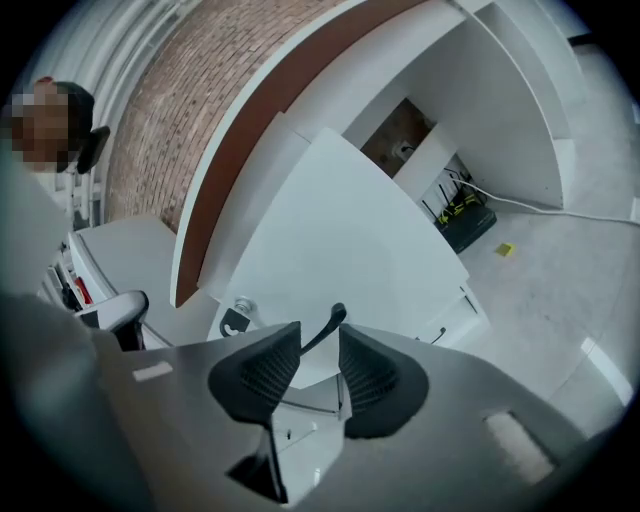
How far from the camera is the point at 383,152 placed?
0.630 m

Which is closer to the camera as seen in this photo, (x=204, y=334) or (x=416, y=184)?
(x=204, y=334)

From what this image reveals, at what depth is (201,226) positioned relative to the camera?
0.166m

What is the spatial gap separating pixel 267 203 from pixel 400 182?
57.1 centimetres

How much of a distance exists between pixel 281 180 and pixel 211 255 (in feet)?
0.551

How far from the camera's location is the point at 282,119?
5.71 inches

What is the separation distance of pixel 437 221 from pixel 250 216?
796mm

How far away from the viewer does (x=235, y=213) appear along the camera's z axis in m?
0.191

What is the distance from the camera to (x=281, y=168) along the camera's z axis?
0.167 meters

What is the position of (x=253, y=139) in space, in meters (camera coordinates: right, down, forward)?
(-0.081, -0.135, 0.151)

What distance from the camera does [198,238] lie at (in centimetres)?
17.5

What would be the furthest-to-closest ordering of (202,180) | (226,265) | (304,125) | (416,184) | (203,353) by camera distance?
(416,184)
(226,265)
(304,125)
(202,180)
(203,353)

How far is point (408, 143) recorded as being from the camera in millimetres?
596

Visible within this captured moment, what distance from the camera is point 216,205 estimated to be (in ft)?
0.576

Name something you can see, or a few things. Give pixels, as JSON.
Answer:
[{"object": "thin dark handle", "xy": [331, 322]}]

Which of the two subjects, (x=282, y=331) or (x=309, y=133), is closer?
(x=282, y=331)

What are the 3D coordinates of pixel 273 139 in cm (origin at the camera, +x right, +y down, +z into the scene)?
(-5.7, -13.3, 15.4)

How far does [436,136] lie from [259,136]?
0.711 metres
